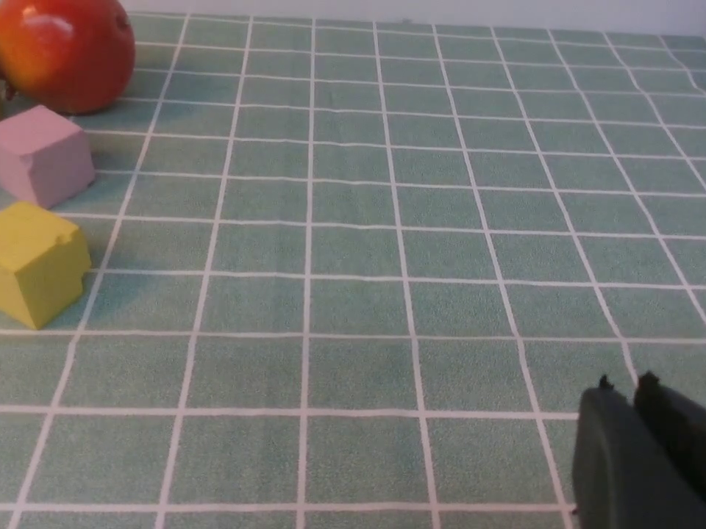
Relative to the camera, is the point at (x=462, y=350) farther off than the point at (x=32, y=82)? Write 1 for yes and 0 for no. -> 0
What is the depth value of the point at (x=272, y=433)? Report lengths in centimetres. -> 25.6
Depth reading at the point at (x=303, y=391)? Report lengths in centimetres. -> 27.2
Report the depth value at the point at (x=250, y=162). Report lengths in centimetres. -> 39.1
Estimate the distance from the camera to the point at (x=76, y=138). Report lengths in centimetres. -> 34.1
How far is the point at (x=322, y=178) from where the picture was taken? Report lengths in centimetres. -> 38.4
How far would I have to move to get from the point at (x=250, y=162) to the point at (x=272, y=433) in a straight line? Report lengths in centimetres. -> 18.6
